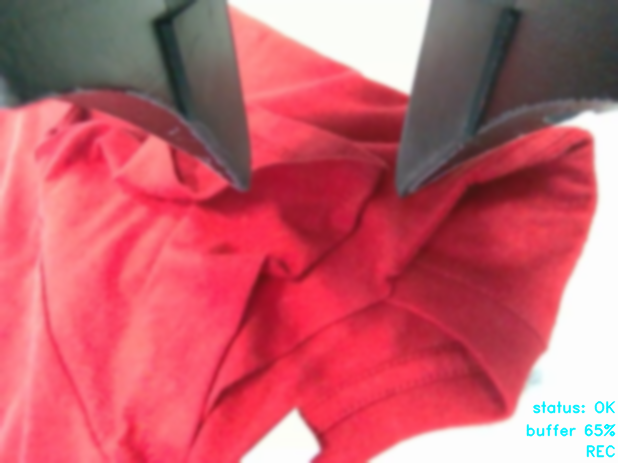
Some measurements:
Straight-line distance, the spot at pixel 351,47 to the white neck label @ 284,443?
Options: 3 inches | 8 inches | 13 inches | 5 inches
8 inches
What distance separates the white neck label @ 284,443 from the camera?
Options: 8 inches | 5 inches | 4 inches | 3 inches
5 inches
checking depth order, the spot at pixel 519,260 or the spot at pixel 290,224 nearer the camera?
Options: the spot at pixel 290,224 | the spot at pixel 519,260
the spot at pixel 519,260
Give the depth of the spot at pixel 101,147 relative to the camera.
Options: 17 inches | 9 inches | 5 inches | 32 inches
9 inches
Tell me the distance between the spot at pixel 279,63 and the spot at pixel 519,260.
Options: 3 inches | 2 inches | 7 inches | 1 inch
7 inches
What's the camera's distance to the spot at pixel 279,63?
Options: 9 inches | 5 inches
9 inches
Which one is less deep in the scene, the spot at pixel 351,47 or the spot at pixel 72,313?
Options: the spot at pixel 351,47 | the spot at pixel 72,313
the spot at pixel 72,313
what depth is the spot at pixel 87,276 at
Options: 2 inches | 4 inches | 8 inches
8 inches
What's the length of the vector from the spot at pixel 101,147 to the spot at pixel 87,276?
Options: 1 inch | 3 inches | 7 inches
3 inches
